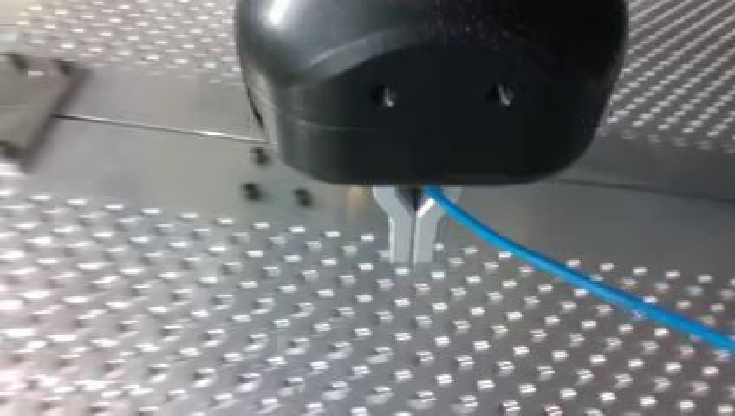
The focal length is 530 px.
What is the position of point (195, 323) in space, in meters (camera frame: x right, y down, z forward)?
(-0.086, 0.048, 0.255)

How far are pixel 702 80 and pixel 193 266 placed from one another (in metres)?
0.437

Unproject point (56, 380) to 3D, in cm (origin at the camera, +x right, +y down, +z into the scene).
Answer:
(-13.8, 6.8, 23.0)

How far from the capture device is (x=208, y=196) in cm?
30.4

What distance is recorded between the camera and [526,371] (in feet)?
0.851

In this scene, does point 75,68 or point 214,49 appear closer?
point 75,68

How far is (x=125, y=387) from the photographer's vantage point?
232mm

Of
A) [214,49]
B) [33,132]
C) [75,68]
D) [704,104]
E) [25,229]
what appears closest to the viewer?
[25,229]

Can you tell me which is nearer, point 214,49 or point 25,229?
point 25,229

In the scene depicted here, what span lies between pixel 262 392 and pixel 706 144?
36.1 centimetres

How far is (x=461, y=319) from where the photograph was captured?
0.897ft

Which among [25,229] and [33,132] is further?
[33,132]

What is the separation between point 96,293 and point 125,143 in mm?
107

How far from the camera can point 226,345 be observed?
249 millimetres

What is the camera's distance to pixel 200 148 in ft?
1.076

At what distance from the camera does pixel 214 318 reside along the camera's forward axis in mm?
257

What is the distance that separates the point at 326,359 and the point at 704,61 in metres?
0.437

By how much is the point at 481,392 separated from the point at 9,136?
11.89 inches

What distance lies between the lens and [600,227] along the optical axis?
326 mm

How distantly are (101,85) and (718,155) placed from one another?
0.437m

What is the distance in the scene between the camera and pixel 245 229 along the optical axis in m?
0.293

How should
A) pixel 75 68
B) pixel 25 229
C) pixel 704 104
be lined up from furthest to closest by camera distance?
1. pixel 704 104
2. pixel 75 68
3. pixel 25 229

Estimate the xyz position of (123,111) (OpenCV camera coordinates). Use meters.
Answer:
(-0.160, -0.072, 0.340)
